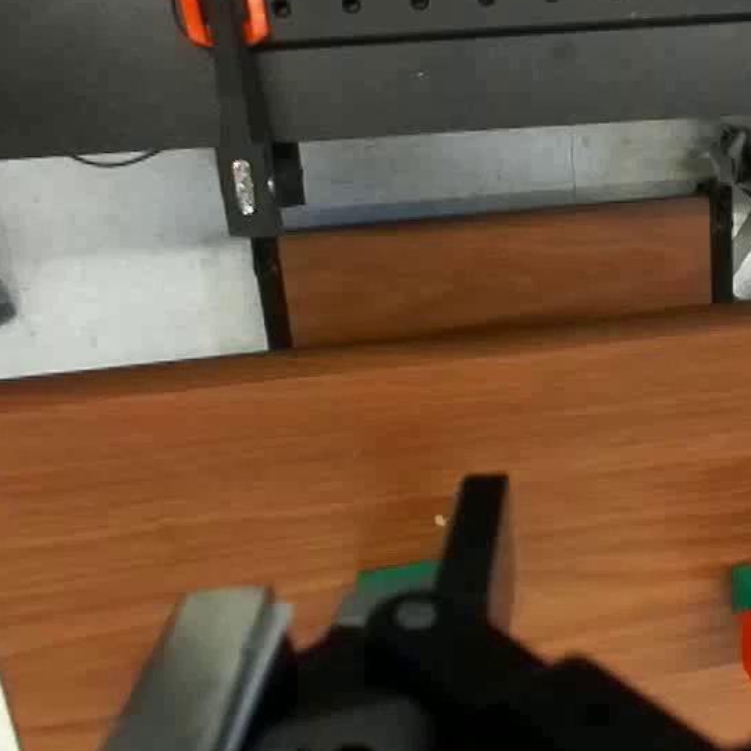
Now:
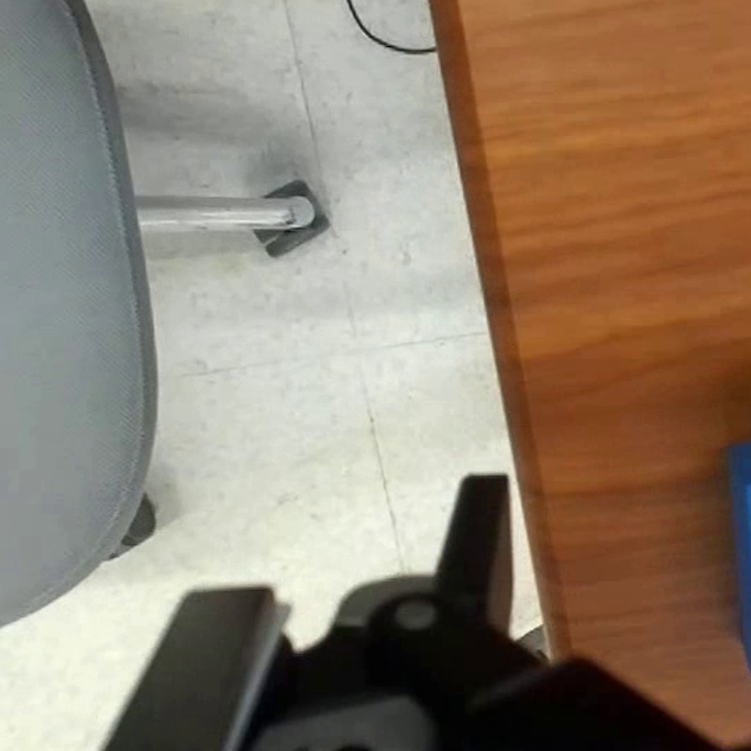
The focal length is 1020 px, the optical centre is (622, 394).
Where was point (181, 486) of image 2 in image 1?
out of view
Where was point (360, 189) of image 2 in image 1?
[49, 279]
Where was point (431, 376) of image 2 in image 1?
hidden
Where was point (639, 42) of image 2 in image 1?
[69, 490]
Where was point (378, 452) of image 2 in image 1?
hidden
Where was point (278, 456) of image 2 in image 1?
out of view
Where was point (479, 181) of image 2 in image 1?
out of view
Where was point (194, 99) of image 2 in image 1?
out of view
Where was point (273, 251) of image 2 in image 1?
out of view
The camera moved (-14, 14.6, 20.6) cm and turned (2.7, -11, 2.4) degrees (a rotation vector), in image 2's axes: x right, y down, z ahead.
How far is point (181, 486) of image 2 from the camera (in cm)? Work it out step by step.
Same point in image 1: out of view, so can't triangulate
Estimated depth ≈ 103.4 cm
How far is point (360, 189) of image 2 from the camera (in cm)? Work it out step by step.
Same point in image 1: (49, 279)
Lens distortion: small
Corrected for the turn = (49, 279) rotated by (-2.7, 11, -2.4) degrees = (283, 353)
Disparity in y = 353 - 189 = 164 px
Pixels from centre = 353 - 394 = -41 px
Depth = (focal length × move down - pixels from centre × move ahead) / disparity = (1020 × 14.6 - (-41) × 20.6) / 164 = (14892 - (-844.6)) / 164 = 15736.6 / 164 = 96.0 cm
